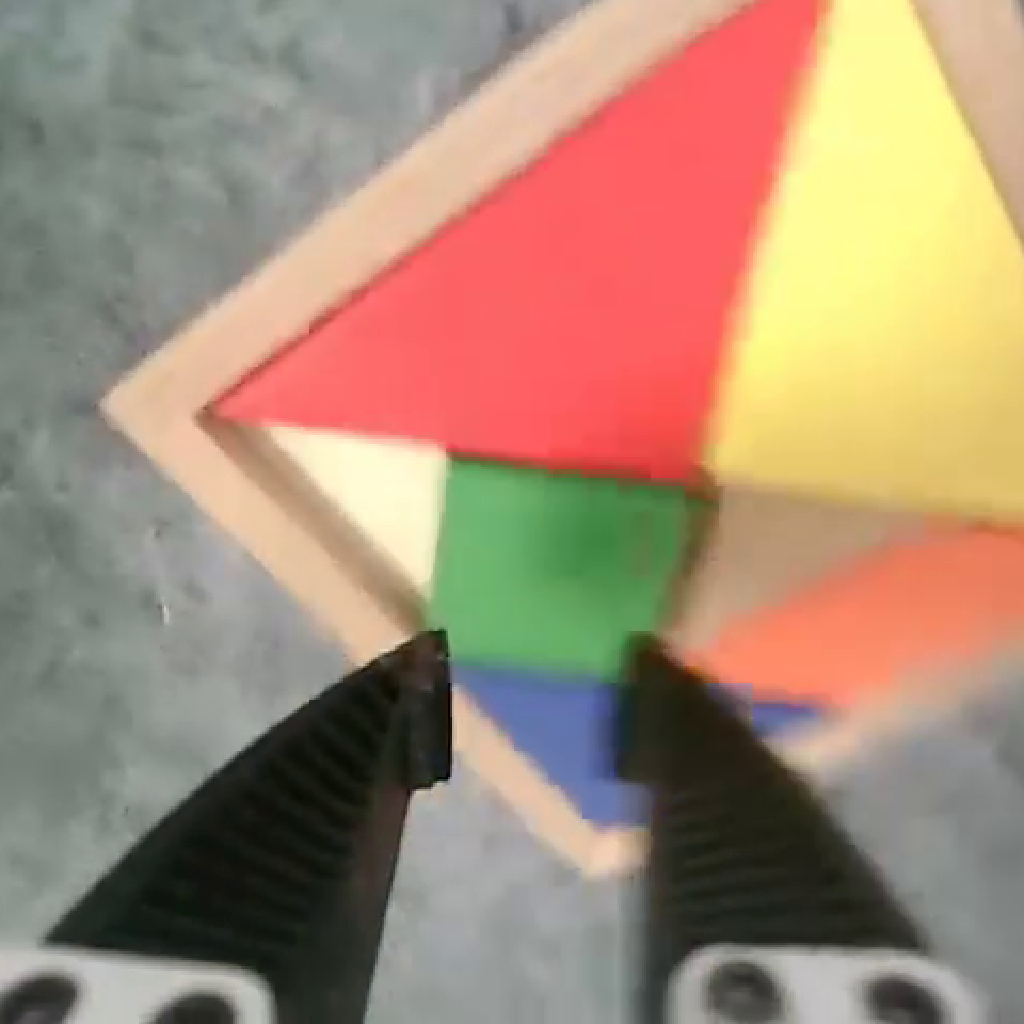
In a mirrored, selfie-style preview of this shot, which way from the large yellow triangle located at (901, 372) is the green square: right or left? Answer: right
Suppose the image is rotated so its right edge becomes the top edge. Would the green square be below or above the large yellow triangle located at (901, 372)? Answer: below
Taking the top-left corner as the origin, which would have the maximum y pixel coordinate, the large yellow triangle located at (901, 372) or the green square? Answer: the green square
